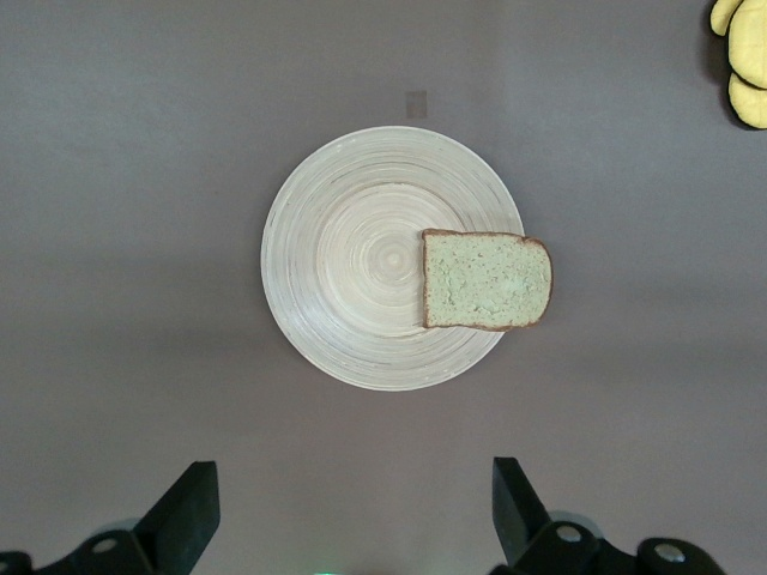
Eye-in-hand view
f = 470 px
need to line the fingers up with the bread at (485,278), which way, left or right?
Right.
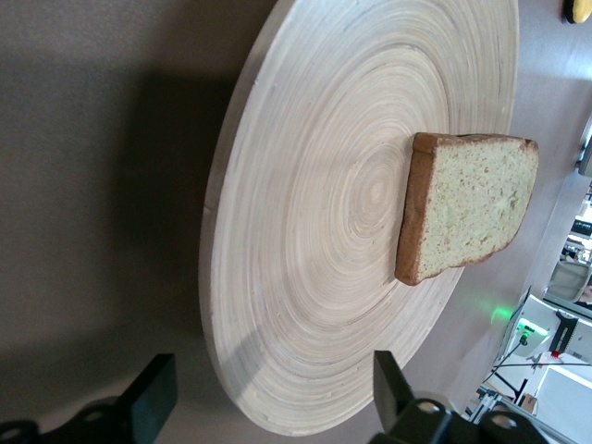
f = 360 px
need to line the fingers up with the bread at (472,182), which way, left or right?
Right.
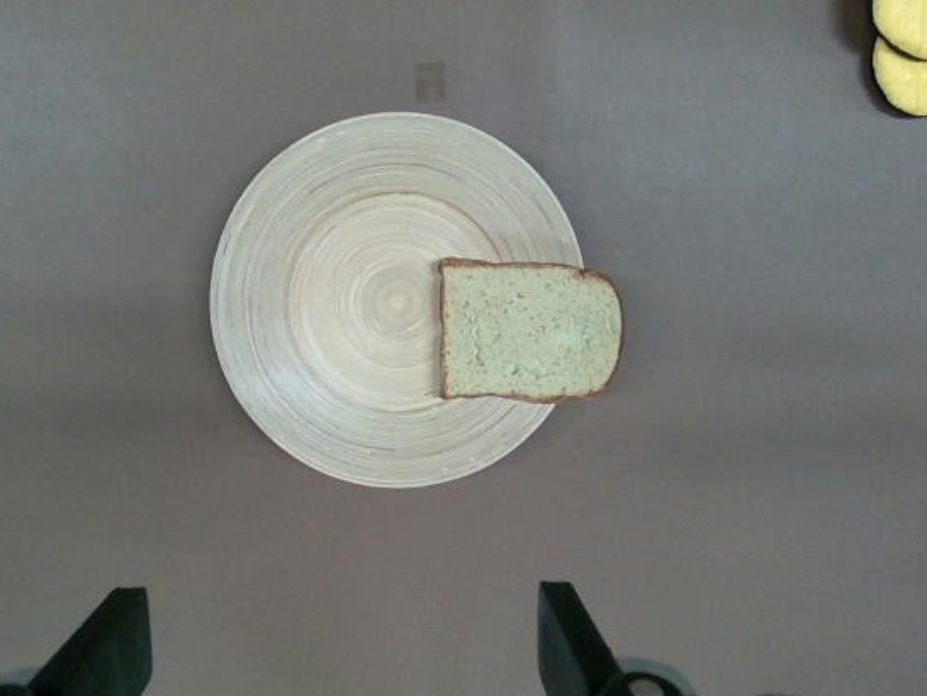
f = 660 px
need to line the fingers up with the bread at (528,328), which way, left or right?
Right.
